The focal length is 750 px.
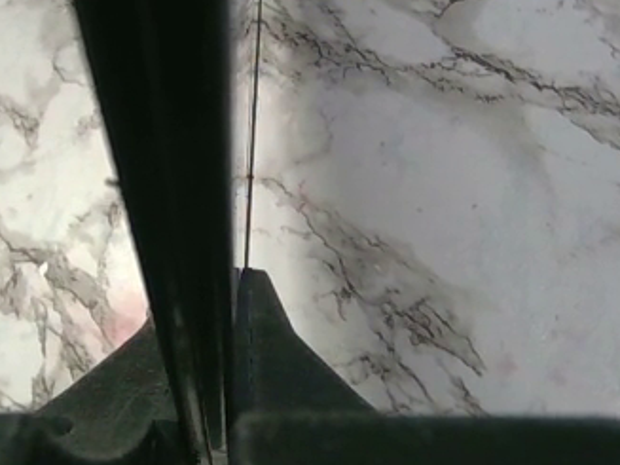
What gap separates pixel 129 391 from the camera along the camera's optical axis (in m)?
0.086

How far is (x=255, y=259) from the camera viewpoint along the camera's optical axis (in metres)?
0.357

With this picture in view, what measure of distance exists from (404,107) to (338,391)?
277mm

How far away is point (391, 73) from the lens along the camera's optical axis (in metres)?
0.358

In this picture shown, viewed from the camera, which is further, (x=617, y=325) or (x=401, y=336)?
(x=401, y=336)

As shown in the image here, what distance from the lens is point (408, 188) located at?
339mm

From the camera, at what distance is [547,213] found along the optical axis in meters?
0.315

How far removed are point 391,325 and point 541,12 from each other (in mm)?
157

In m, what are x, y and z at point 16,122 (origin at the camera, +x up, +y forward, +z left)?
(0.066, 0.436, 0.178)

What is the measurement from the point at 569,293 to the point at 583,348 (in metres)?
0.022

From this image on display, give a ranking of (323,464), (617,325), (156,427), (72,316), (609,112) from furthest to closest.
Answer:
(72,316) > (609,112) > (617,325) > (156,427) > (323,464)

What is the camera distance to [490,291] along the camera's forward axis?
1.034 feet

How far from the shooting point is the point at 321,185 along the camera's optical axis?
0.355m

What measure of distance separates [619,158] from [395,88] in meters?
0.103

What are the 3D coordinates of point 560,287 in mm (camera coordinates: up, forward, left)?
(-22, 306, -99)

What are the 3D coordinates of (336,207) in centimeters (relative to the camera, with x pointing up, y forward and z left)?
(1.2, 34.9, -1.2)

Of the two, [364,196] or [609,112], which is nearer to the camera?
[609,112]

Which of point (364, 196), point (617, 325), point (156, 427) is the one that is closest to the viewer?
point (156, 427)

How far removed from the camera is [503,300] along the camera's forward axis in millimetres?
312

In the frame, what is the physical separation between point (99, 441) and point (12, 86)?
427 millimetres

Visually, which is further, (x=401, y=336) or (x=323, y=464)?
(x=401, y=336)

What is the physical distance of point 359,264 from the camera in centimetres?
33.7

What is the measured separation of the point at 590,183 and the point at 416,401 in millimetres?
115
